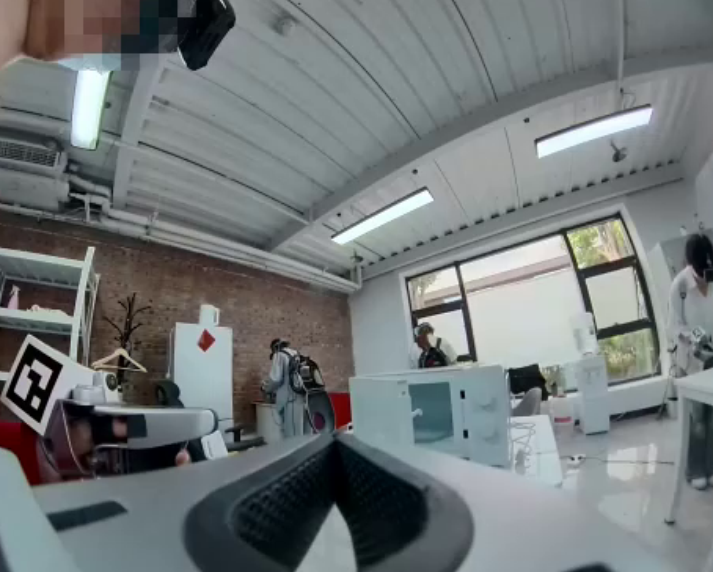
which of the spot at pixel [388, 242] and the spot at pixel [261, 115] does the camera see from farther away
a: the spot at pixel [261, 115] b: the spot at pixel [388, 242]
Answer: b: the spot at pixel [388, 242]
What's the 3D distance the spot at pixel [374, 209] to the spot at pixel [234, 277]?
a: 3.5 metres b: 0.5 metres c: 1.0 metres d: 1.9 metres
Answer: d: 1.9 metres
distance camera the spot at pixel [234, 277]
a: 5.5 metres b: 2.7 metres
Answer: b: 2.7 metres
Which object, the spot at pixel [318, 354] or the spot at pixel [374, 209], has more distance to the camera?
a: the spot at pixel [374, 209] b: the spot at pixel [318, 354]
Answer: b: the spot at pixel [318, 354]
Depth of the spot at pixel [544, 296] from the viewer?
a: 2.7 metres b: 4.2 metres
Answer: a: 2.7 metres
